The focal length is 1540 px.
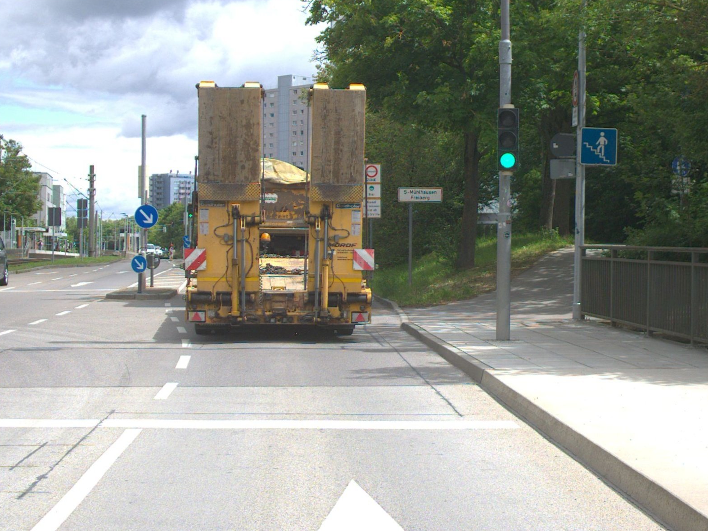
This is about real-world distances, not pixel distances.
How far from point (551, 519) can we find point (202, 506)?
198 centimetres

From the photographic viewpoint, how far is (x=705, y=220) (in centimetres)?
2908

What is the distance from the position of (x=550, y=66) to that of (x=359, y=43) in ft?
14.4

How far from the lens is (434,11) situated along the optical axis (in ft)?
107

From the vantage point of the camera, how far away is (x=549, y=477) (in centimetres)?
998

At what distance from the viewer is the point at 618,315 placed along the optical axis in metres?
23.0

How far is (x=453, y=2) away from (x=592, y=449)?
943 inches

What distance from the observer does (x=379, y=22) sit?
3341 cm

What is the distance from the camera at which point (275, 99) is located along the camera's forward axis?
66.3 ft

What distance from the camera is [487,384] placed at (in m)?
15.8

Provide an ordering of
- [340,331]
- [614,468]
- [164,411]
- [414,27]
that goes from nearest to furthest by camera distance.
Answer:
[614,468], [164,411], [340,331], [414,27]

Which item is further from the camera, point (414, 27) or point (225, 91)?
point (414, 27)

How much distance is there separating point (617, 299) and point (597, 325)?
94 cm

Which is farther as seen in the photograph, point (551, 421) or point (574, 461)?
point (551, 421)

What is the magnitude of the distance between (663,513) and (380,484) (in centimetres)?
200

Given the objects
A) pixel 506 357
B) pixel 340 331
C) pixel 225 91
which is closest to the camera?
pixel 506 357

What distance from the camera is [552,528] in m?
8.19

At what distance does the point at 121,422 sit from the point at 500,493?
4.37 meters

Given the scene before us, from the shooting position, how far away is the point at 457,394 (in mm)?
14936

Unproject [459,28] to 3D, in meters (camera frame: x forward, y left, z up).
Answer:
(34.26, -2.34, 5.24)

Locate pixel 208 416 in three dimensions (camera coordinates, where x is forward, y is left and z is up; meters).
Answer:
(13.11, 1.24, -1.28)

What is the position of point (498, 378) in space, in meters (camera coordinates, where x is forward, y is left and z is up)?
(15.41, -1.45, -1.12)

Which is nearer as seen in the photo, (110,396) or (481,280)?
(110,396)
